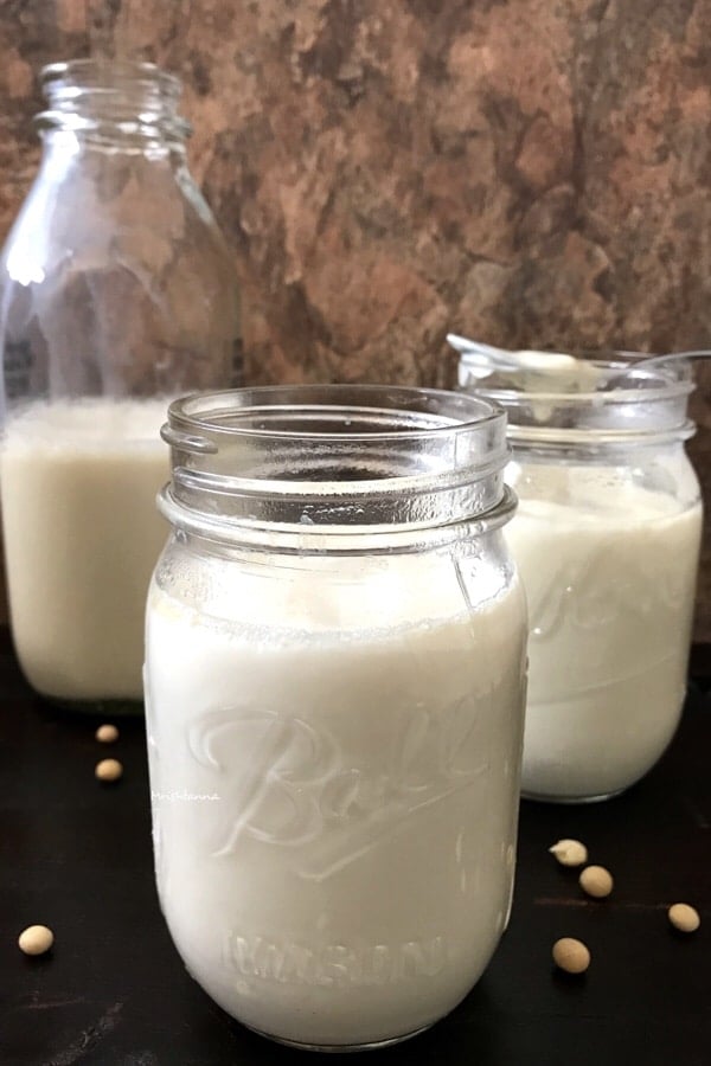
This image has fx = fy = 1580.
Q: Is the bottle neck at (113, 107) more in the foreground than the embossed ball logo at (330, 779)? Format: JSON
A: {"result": false}
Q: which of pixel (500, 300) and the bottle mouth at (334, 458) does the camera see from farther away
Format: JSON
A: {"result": "pixel (500, 300)"}
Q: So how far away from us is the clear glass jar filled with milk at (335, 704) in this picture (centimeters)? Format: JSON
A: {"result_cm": 31.8}
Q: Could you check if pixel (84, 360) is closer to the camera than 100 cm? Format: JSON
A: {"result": true}
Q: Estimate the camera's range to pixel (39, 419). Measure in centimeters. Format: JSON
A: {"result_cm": 48.6}
